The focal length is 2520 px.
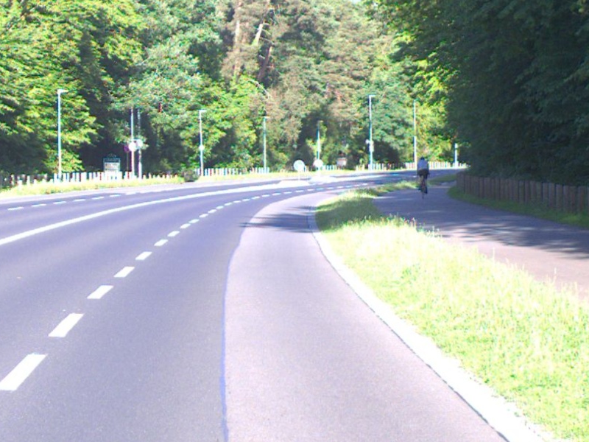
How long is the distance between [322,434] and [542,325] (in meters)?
8.16

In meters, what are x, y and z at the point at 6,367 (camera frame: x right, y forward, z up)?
(-2.03, 17.70, -1.03)

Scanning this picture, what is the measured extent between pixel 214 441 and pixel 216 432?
49 centimetres

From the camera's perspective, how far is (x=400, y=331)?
22.3 metres

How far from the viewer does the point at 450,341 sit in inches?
843

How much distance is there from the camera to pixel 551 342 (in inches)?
780

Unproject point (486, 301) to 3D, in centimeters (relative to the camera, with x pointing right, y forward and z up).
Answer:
(190, 2515, -79)

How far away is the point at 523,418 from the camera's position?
1500 centimetres

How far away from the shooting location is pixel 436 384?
56.4 ft

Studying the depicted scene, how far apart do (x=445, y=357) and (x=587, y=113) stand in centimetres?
4659

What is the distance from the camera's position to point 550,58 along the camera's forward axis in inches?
3074

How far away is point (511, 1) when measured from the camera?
216 feet

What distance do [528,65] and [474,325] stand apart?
5589 centimetres

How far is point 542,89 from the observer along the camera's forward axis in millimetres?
68901

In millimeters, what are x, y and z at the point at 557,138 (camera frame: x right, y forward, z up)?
(7528, 72626, 2365)

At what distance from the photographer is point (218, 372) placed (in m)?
17.8
